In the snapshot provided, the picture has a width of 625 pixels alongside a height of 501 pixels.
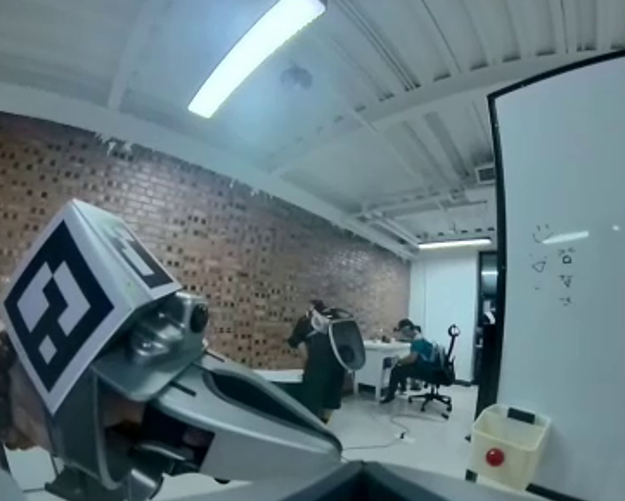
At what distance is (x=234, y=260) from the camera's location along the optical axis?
2.55 metres

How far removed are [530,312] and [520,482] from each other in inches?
11.85

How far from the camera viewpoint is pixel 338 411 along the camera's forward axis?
2627 millimetres

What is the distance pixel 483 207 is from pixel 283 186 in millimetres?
2476

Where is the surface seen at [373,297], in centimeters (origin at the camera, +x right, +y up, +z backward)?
(94.1, -71.4, -398.6)

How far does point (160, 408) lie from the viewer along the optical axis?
94 millimetres

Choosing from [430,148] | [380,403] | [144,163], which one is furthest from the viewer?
[380,403]

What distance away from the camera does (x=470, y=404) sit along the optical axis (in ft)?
8.51

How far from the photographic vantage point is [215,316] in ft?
7.62

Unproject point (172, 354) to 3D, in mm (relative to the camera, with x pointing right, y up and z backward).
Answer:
(-77, -51, -129)

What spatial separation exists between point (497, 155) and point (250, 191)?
8.291 ft

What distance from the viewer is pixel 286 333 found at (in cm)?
280.5

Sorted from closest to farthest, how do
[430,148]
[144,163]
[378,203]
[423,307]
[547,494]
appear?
1. [547,494]
2. [144,163]
3. [430,148]
4. [378,203]
5. [423,307]

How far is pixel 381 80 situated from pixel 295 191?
5.182ft

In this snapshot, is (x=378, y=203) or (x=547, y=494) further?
(x=378, y=203)

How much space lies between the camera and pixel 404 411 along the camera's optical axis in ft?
8.35

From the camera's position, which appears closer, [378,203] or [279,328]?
[279,328]

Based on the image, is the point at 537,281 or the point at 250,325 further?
the point at 250,325

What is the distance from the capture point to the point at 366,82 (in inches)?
76.47

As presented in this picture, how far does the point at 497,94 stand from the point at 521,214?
1.100 ft

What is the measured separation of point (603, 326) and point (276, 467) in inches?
19.67

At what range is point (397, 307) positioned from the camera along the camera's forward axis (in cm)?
446.3

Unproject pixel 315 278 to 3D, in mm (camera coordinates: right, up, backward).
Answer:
(37, -332, -3219)
